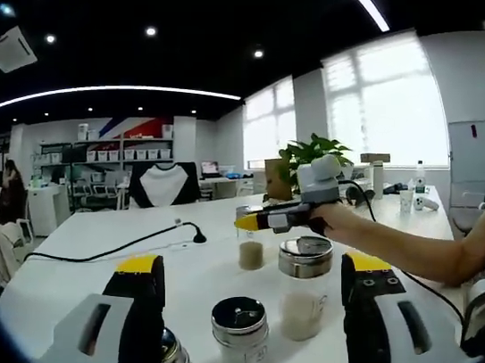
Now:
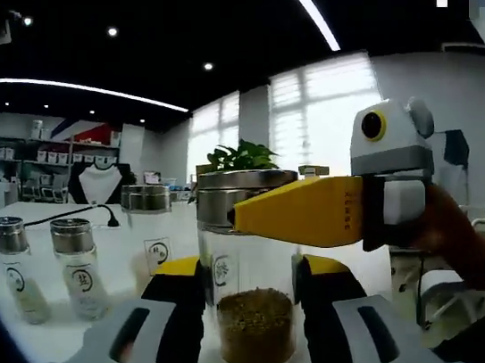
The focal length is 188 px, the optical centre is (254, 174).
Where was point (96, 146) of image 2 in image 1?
[147, 140]
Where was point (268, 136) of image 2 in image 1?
[326, 122]
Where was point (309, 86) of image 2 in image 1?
[363, 68]
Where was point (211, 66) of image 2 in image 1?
[261, 53]
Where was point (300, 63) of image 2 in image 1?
[352, 44]
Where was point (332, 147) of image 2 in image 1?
[392, 132]
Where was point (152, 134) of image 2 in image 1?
[205, 123]
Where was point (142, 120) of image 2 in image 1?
[193, 111]
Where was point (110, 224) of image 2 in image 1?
[196, 240]
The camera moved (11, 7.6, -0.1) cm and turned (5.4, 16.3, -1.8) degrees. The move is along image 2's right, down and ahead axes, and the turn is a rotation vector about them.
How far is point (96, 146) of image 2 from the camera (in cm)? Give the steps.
In image 1: (147, 140)
Lens distortion: too large to triangulate
Depth by eye ≈ 352.7 cm
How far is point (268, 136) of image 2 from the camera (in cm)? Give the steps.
In image 1: (326, 122)
Lens distortion: too large to triangulate
Depth by eye ≈ 284.2 cm
